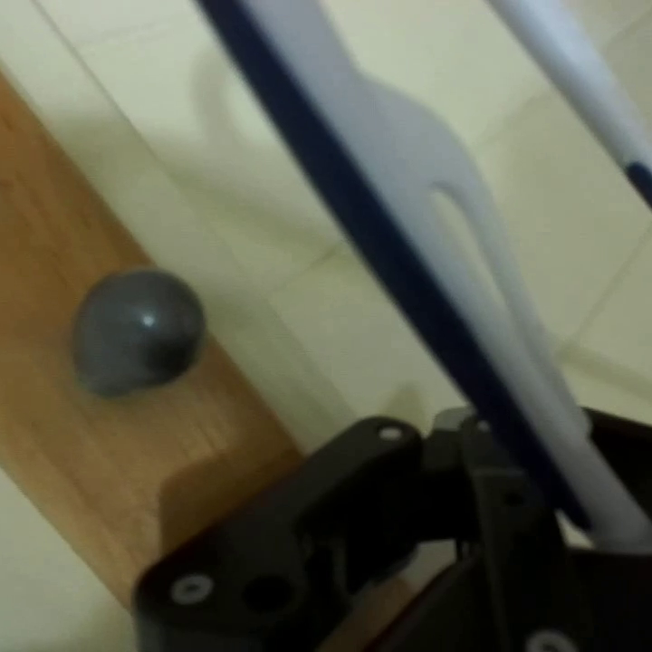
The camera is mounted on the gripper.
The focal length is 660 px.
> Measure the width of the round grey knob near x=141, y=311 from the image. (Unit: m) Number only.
0.021
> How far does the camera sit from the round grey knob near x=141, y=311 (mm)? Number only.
102
